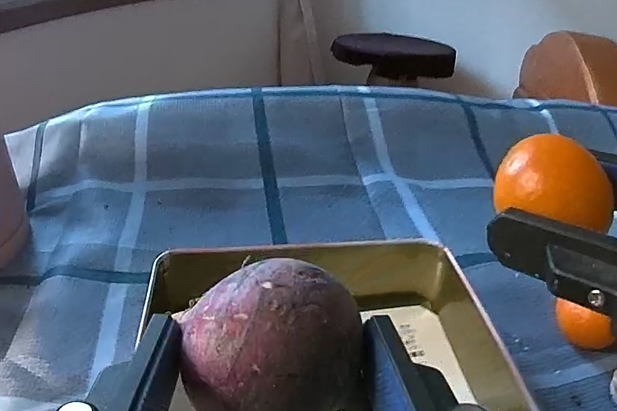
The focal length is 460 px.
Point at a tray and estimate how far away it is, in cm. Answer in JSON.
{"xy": [462, 294], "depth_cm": 19.8}
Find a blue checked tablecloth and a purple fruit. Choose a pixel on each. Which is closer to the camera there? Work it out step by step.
Blue checked tablecloth: pixel (301, 155), depth ≈ 37.7 cm
Purple fruit: pixel (269, 349), depth ≈ 9.5 cm
Depths: 9.5 < 37.7
Closer to the camera: purple fruit
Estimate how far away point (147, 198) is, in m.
0.345
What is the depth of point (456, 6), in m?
2.180
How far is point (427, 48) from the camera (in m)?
2.018
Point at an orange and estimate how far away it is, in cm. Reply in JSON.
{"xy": [553, 181], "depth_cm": 10.6}
